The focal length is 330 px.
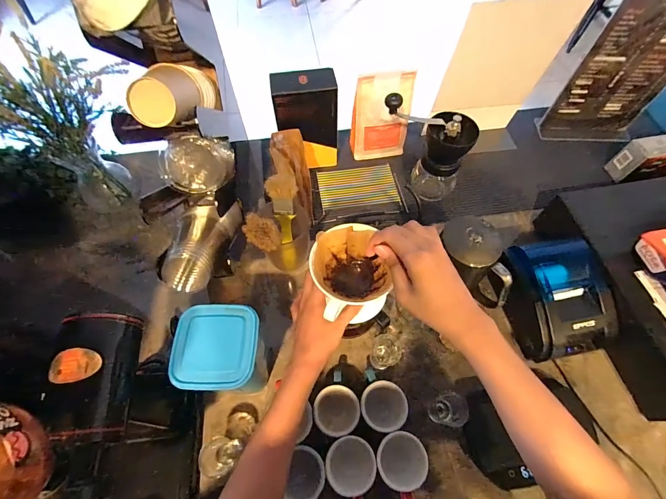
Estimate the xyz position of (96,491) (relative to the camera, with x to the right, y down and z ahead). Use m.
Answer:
(-0.226, 0.231, 0.310)

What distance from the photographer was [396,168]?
28.44 inches

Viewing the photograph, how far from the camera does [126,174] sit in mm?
642

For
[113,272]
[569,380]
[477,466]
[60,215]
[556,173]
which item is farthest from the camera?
[556,173]

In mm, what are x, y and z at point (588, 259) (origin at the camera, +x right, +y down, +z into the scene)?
(389, 15, 496)

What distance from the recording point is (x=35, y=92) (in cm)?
49.4

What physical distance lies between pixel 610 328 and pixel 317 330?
43.2 cm

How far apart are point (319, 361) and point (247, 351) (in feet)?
0.293

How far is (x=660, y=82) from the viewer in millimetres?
667

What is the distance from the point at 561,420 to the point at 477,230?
0.260 meters

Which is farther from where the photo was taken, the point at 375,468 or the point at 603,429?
the point at 603,429

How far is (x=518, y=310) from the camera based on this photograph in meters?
0.516

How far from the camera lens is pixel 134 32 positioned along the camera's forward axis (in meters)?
0.379

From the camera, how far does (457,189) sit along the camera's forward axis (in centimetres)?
65.9

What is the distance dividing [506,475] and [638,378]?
0.808ft

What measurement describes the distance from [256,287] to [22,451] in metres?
0.385

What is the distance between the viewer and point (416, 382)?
51.4 centimetres

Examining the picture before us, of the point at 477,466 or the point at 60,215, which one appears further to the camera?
the point at 60,215

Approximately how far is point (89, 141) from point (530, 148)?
91.5 centimetres

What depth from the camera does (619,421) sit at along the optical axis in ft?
1.582

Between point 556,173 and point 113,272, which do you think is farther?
point 556,173

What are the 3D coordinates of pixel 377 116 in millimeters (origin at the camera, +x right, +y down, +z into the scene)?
(89, -267, 651)

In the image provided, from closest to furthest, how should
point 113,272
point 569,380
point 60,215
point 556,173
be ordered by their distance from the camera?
point 569,380, point 60,215, point 113,272, point 556,173
